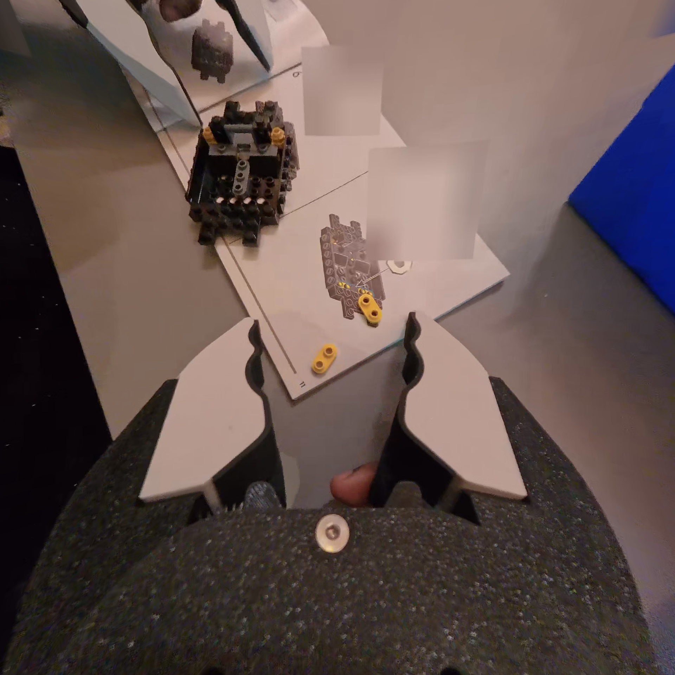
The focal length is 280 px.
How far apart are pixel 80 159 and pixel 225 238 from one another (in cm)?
12.0

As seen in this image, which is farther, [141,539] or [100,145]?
[100,145]

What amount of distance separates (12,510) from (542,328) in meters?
0.30

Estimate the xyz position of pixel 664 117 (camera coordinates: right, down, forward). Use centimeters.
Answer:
(11.9, -8.0, 10.3)

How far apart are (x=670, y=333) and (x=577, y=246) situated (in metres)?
0.06

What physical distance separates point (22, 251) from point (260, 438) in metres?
0.21

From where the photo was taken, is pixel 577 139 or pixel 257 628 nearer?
pixel 257 628

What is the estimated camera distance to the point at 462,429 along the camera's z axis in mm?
72

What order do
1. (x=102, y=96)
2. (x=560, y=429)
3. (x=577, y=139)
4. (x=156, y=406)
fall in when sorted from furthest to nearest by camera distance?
(x=102, y=96), (x=577, y=139), (x=560, y=429), (x=156, y=406)

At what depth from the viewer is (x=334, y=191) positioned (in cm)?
16.6

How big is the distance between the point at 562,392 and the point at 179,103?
0.26 metres

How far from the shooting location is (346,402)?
139 mm

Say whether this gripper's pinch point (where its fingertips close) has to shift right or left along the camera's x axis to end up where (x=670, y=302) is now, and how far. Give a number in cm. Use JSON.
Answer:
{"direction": "right", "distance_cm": 15.9}

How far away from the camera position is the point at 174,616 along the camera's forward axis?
41mm

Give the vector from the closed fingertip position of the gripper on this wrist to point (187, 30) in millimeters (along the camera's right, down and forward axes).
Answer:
(-106, -210, 58)

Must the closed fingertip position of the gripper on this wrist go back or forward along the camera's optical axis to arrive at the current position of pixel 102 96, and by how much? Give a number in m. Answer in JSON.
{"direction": "forward", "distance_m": 0.051}

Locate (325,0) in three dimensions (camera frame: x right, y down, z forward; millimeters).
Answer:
(-9, -243, 204)

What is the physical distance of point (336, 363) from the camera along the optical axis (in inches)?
5.59

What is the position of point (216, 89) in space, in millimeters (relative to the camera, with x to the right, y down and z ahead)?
(-80, -164, 187)

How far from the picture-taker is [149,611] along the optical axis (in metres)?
0.04

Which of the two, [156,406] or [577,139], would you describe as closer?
[156,406]

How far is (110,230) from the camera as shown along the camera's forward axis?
17.0 centimetres

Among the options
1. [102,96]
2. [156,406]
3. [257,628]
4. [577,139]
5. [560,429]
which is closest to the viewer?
[257,628]

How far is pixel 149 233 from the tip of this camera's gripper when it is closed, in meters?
0.12

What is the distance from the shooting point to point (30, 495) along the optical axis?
159mm

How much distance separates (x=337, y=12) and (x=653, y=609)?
373mm

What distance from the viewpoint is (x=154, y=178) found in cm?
17.7
